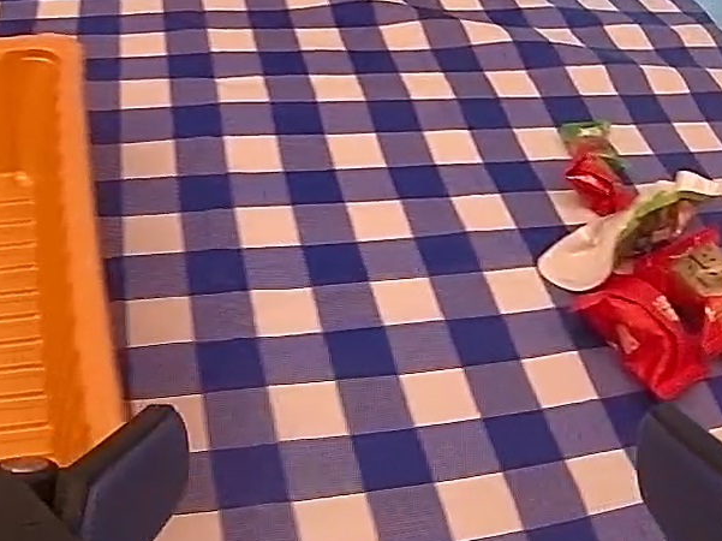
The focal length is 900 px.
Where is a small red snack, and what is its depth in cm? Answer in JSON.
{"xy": [628, 311], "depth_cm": 39.2}
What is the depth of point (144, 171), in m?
0.448
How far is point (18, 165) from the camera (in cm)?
42.5
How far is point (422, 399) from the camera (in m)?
0.369
